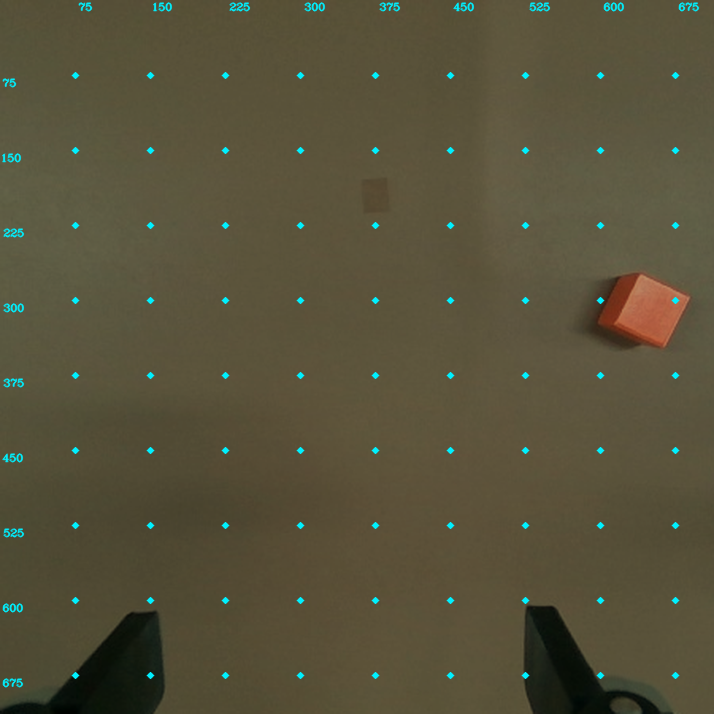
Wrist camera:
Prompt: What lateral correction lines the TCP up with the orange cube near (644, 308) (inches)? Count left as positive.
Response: -9

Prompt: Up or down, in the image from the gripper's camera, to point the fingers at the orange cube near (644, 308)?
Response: up

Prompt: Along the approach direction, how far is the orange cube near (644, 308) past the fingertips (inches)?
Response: 15

